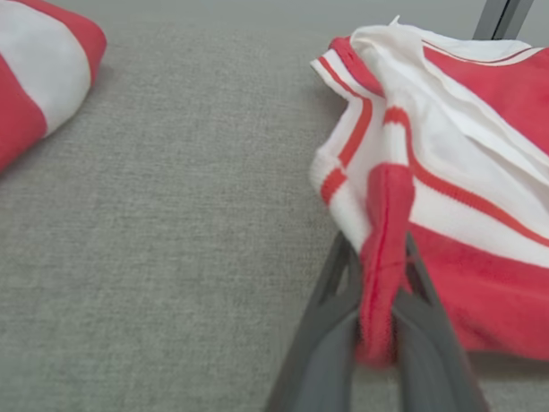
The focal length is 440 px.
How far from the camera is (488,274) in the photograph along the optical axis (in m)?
0.134

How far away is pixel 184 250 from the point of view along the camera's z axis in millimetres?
158

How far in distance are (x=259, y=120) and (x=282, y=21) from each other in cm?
43.4

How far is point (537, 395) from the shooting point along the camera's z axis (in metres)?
0.119

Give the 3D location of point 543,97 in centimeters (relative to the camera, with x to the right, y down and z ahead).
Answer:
(15.6, -6.5, 23.1)

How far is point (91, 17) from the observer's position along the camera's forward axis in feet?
0.954

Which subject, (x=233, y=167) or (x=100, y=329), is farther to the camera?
(x=233, y=167)

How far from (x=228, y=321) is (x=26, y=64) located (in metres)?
0.127

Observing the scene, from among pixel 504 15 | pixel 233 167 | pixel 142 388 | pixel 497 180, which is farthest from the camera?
pixel 504 15

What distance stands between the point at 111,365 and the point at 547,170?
16.4 centimetres

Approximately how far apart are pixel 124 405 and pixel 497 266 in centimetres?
11.5

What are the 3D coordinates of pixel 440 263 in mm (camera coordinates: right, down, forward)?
(52, 18, 131)

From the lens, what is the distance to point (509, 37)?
57.0 cm

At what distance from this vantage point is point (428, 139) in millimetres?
145

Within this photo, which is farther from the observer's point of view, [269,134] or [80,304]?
[269,134]

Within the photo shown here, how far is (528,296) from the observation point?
126 mm

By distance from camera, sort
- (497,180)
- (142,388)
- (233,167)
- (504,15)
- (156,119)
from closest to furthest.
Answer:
(142,388), (497,180), (233,167), (156,119), (504,15)

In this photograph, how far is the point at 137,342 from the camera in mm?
136

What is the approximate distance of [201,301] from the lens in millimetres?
144

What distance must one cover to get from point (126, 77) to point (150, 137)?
0.053 meters

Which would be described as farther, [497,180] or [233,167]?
[233,167]

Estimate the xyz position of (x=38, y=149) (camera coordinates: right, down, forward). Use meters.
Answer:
(-0.088, -0.022, 0.193)
